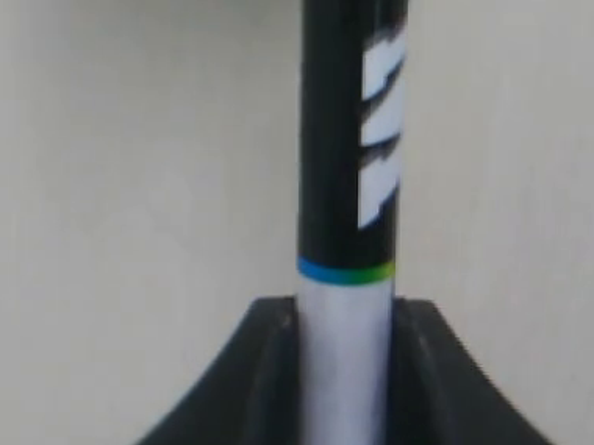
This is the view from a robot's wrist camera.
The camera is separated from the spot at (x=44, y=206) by 17.9 cm.
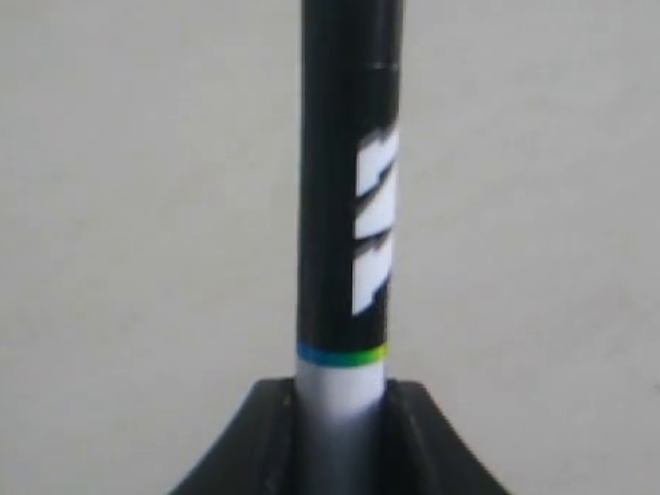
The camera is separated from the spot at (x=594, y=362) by 22.2 cm.
